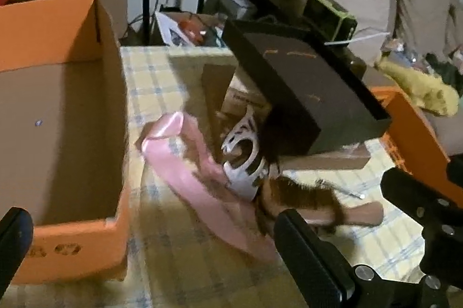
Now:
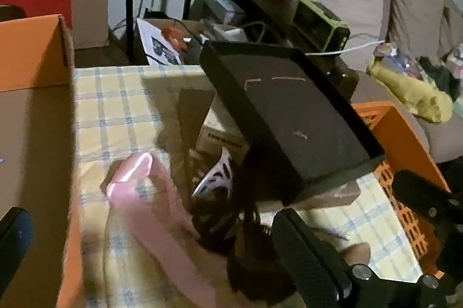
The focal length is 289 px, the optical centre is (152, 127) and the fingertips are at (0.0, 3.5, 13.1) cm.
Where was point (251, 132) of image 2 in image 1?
[272, 93]
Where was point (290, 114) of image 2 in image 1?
[306, 82]
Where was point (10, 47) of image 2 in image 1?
[46, 23]
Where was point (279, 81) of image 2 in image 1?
[294, 56]
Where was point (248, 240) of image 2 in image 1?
[274, 189]
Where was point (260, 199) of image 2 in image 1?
[281, 153]
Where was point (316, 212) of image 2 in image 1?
[330, 173]
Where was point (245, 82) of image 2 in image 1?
[264, 53]
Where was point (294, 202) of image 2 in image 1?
[311, 154]
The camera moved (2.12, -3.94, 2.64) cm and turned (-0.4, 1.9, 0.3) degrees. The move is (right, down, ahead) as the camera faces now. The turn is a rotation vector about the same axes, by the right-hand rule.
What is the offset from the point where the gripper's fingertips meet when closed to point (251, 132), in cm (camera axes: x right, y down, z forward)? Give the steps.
Same point in image 1: (272, 93)
Lens distortion: too large to triangulate
Depth ≈ 22.8 cm
Right of the camera ≈ 8.1 cm
Down from the camera ≈ 0.4 cm
From the fingertips = (right, down, depth) - fingertips = (8.1, 0.4, 22.8) - (0.0, 3.5, 13.1) = (8.1, -3.1, 9.7) cm
Between the fingers? no
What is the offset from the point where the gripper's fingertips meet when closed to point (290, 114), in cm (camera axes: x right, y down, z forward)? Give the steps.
Same point in image 1: (306, 82)
Lens distortion: too large to triangulate
Depth ≈ 25.2 cm
Right of the camera ≈ 13.1 cm
Down from the camera ≈ -1.2 cm
From the fingertips = (right, down, depth) - fingertips = (13.1, -1.2, 25.2) - (0.0, 3.5, 13.1) = (13.1, -4.7, 12.1) cm
Between the fingers? no
